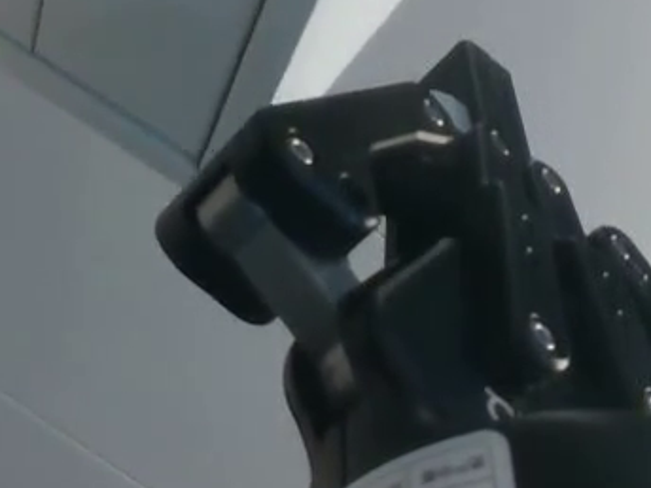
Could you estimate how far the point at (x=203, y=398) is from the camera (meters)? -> 1.320 m
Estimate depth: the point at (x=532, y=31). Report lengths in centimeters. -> 126.4 cm
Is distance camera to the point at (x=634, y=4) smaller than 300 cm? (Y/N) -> Y
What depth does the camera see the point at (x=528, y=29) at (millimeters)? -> 1264 mm
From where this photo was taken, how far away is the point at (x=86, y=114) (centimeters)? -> 45.0 cm
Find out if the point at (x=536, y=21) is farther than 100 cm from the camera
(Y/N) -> Y
